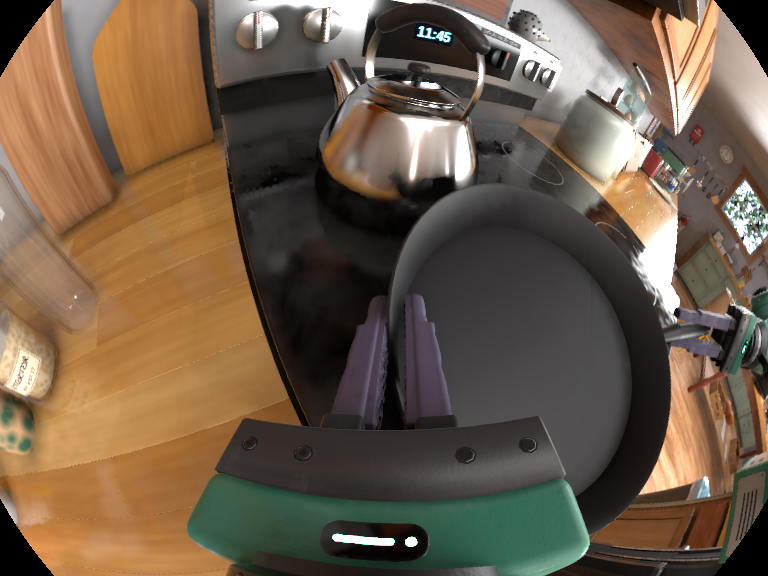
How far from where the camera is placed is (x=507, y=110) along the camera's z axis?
537 millimetres

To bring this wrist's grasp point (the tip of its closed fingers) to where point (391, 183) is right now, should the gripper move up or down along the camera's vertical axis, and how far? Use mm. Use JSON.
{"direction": "up", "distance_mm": 104}

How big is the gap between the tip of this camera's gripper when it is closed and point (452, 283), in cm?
5.9

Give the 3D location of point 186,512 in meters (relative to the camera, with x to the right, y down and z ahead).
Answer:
(-0.146, 0.166, 0.104)

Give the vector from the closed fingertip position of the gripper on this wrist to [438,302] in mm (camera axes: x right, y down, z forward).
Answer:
(32, -1, 24)

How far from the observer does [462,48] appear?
314 millimetres

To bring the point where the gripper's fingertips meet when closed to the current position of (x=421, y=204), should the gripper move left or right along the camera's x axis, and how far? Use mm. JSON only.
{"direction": "right", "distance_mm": 26}

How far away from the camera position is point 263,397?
6.62 inches

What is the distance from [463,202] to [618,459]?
0.895 feet

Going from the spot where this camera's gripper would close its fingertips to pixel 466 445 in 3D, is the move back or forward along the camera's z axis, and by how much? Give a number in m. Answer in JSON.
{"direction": "back", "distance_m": 0.117}

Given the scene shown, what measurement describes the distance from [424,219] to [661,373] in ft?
0.917

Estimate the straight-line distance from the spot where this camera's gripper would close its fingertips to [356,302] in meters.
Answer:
0.063

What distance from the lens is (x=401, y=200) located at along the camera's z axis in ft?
0.757

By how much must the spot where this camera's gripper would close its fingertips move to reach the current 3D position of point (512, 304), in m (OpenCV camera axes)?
(0.098, 0.002, 0.033)

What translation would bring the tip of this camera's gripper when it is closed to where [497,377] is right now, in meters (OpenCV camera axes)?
(0.072, 0.051, 0.001)

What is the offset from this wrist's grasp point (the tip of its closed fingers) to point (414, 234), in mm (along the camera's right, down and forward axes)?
(11, -46, -3)

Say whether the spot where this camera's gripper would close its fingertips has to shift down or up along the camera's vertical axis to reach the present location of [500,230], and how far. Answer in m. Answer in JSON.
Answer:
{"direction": "up", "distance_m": 0.070}

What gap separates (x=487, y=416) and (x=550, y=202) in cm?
21.2

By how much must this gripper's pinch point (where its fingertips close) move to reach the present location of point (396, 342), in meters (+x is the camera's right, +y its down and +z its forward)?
(-0.001, 0.021, -0.008)

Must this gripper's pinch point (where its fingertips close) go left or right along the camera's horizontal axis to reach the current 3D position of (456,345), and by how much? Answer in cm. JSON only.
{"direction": "right", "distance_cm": 4.2}
